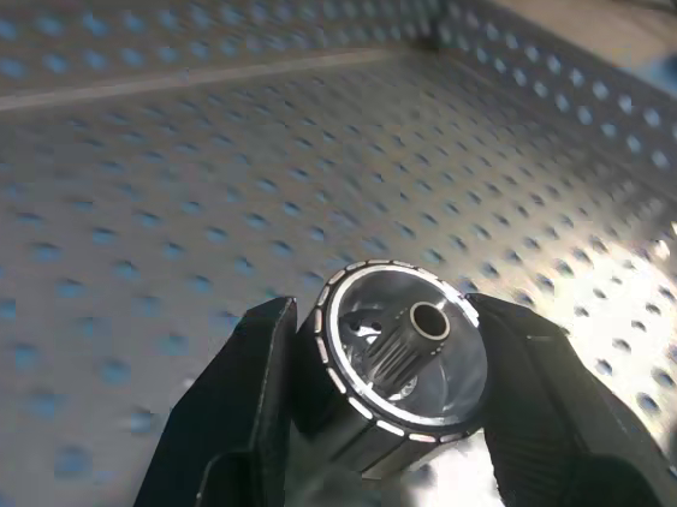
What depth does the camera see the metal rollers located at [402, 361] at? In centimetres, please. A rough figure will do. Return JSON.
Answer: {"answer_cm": 9}
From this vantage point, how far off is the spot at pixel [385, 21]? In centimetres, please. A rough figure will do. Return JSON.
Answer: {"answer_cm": 28}
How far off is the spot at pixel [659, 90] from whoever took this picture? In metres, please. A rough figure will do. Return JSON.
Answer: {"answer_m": 0.23}
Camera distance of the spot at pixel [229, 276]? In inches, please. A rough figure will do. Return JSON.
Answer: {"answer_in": 5}
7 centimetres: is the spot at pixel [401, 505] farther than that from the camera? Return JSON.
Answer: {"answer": true}
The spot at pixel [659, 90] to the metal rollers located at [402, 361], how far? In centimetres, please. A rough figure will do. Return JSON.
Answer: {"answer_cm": 23}
